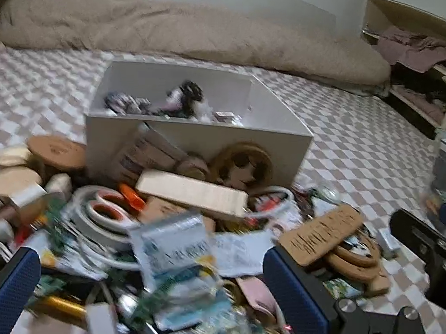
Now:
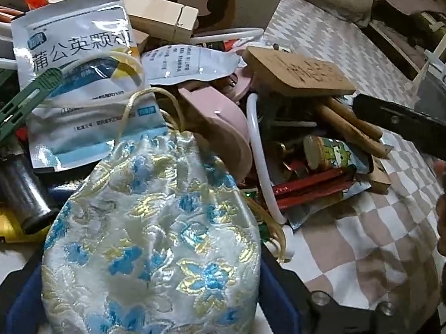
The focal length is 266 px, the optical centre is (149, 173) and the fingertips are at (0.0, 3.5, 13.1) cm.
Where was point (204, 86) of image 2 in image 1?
[251, 277]
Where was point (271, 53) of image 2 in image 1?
[294, 234]
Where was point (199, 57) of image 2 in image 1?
[248, 251]
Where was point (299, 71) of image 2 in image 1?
[313, 240]
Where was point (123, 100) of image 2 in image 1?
[207, 290]
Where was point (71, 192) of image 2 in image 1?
out of view
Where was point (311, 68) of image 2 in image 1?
[324, 226]
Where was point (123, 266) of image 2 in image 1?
out of view
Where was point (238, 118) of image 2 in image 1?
[270, 300]
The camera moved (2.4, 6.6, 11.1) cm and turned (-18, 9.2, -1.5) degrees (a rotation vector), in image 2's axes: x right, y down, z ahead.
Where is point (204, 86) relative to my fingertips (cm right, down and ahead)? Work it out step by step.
Match in image 1: (251, 277)
Lens distortion: too large to triangulate
Depth ≈ 12.8 cm
Right of the camera ≈ 2.8 cm
Down from the camera ≈ -4.4 cm
Offset = (right, down, depth) - fingertips = (2.8, -4.4, 12.8) - (0.0, 3.5, 13.1) = (2.8, -7.9, -0.3) cm
Between the fingers? no
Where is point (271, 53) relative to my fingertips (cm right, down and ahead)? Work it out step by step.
Match in image 1: (294, 234)
Lens distortion: too large to triangulate
Depth ≈ 15.2 cm
Right of the camera ≈ 8.3 cm
Down from the camera ≈ -8.1 cm
Offset = (right, down, depth) - fingertips = (8.3, -8.1, 15.2) - (0.0, 3.5, 13.1) = (8.3, -11.6, 2.1) cm
Between the fingers? no
